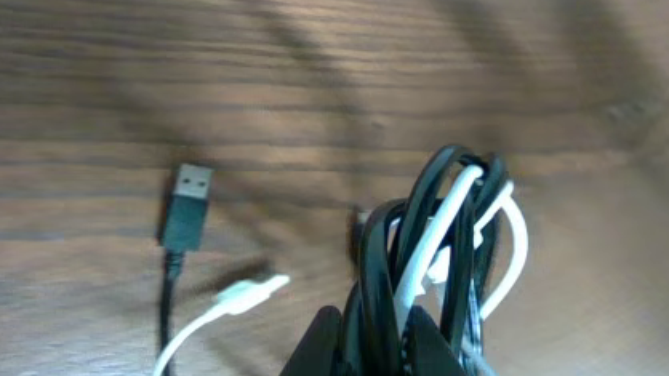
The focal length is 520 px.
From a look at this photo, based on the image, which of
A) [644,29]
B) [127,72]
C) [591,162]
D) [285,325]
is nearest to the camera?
[127,72]

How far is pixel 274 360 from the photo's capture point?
8.92 inches

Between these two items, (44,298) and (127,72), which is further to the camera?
(127,72)

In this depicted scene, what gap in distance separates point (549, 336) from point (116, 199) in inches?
9.95

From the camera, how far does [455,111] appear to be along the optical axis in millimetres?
295

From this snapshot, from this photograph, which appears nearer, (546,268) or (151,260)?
(151,260)

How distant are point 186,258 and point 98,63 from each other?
0.274ft

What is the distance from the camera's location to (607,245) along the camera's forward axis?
0.349m

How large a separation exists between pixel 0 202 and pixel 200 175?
2.69 inches

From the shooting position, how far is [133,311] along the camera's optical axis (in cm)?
20.3

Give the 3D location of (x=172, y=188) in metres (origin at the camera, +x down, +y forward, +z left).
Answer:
(0.000, 0.214, 0.064)

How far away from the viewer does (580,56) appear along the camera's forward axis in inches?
14.28

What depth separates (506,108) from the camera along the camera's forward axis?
12.47 inches

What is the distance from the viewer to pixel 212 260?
0.718 ft

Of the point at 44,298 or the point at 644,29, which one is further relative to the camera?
the point at 644,29

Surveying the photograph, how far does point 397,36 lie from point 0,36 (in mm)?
181

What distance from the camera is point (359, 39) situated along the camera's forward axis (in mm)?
268

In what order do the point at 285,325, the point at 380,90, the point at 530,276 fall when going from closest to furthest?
the point at 285,325, the point at 380,90, the point at 530,276

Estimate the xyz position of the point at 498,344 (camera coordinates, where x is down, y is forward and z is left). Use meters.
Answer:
(0.087, 0.289, -0.092)

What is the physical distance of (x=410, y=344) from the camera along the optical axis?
0.079 metres

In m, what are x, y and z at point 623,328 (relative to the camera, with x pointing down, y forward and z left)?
(0.097, 0.347, -0.198)

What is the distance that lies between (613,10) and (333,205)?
12.21 inches

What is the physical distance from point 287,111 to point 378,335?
17.3 cm
